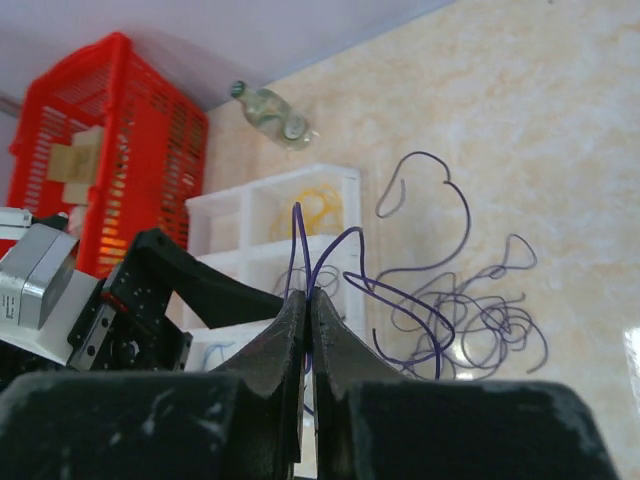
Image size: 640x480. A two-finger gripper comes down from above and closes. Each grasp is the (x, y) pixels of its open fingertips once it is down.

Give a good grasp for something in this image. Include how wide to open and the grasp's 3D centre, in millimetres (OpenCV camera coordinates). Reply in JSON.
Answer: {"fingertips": [[239, 113], [261, 85]], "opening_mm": 54, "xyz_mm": [-105, -219, 596]}

